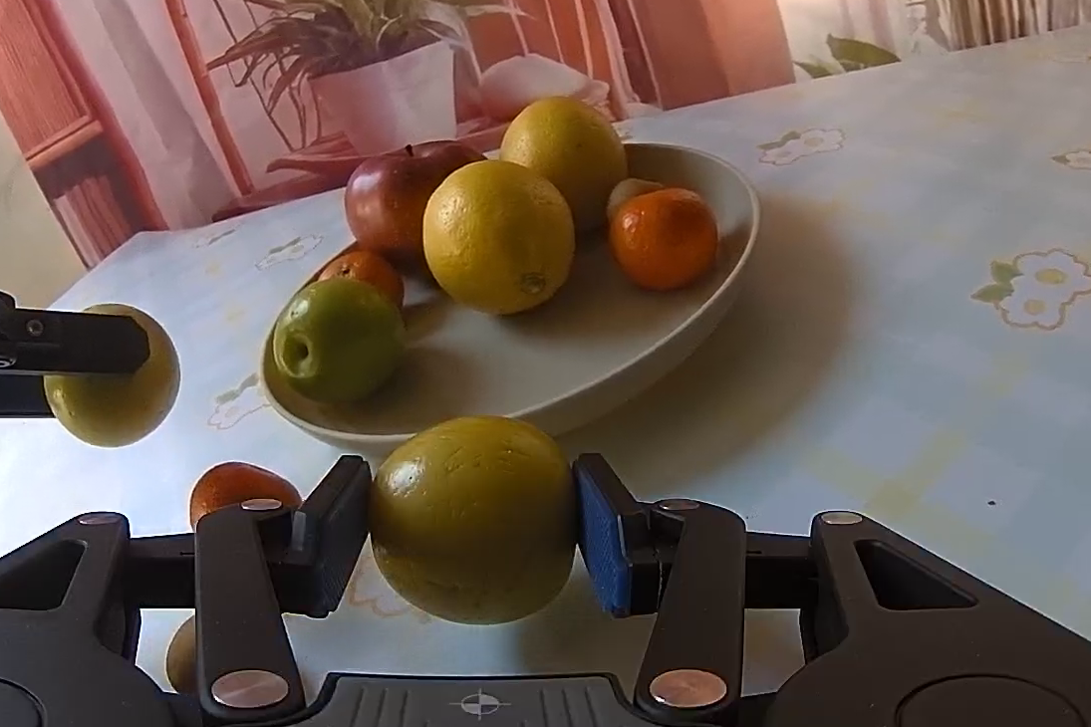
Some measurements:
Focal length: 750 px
### What gripper opening do I need for the large yellow lemon at (496, 227)?
1: 2.7 centimetres
2: 5.5 centimetres
2

### Tell me the distance from the camera to the large yellow lemon at (496, 227).
1: 11.8 centimetres
2: 25.4 centimetres
2

### Quick one: depth of the shallow round beige plate?
1: 12.1 centimetres
2: 25.3 centimetres
3: 53.2 centimetres
4: 111.7 centimetres
2

